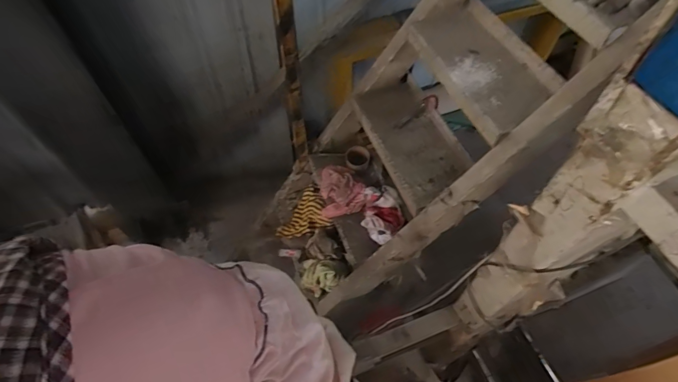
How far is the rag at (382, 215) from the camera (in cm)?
115.8
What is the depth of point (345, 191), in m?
1.231
